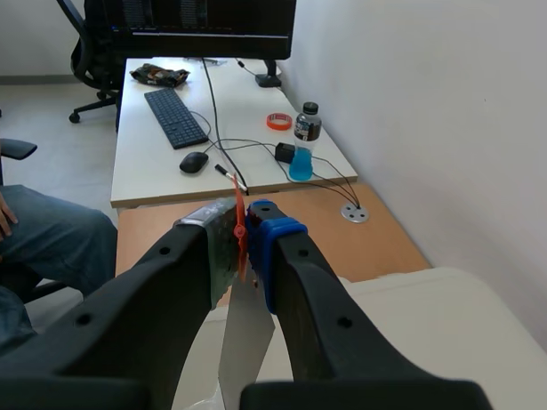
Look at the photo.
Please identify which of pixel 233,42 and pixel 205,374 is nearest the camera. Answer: Pixel 205,374
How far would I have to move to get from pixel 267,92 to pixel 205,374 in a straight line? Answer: Around 123.2 centimeters
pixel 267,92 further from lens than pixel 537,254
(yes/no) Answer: Yes
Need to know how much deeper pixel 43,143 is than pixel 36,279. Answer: Around 118.1 centimeters
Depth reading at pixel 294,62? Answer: Around 148.0 centimeters
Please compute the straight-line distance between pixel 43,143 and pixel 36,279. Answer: Around 154.3 centimeters
